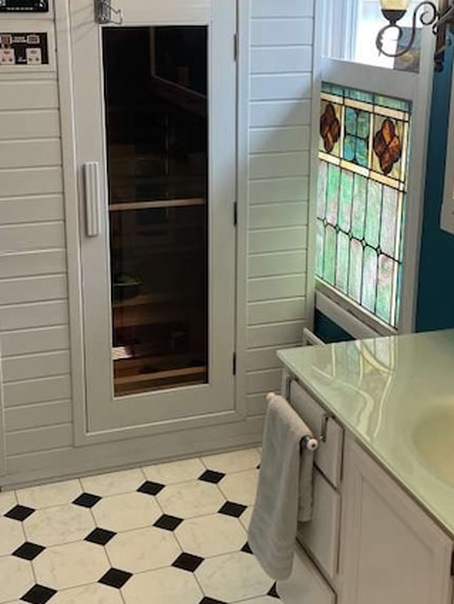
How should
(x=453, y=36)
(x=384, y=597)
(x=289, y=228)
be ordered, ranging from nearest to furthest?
1. (x=384, y=597)
2. (x=453, y=36)
3. (x=289, y=228)

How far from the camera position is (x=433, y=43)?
2616 millimetres

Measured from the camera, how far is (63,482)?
350 centimetres

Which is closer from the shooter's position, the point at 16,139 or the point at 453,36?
the point at 453,36

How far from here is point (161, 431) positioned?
3590mm

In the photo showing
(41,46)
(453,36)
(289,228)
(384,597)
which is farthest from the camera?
(289,228)

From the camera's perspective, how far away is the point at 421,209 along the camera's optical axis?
2774mm

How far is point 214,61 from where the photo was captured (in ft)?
10.5

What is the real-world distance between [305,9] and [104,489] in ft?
6.27

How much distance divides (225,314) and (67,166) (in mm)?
845

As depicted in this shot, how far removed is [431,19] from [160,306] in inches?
59.3

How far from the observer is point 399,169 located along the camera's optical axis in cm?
294

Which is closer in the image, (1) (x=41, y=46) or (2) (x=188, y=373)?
(1) (x=41, y=46)

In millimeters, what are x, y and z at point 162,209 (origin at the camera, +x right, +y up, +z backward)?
(-236, 342, -3385)

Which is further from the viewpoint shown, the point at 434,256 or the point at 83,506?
the point at 83,506

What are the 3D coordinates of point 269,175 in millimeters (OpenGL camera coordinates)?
(160, 476, -3433)

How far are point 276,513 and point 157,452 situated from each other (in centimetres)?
125

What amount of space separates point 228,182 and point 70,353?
2.78ft

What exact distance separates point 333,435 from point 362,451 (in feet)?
0.49

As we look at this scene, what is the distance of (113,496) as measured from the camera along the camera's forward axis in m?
3.40

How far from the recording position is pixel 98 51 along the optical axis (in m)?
3.06

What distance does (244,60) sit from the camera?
3.25m

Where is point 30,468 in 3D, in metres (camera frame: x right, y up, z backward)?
(-0.73, -0.61, -3.45)
